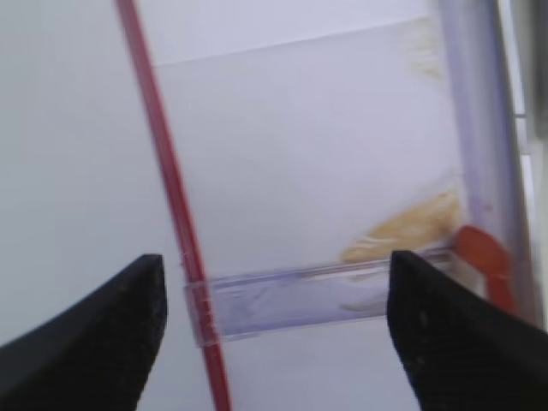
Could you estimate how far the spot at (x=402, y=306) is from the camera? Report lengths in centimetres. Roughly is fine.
approximately 11 cm

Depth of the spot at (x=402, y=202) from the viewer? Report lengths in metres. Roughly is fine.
approximately 0.24 m

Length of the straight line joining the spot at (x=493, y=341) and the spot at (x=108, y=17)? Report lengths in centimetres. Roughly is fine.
approximately 23 cm

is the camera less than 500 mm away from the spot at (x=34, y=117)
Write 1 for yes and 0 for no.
1

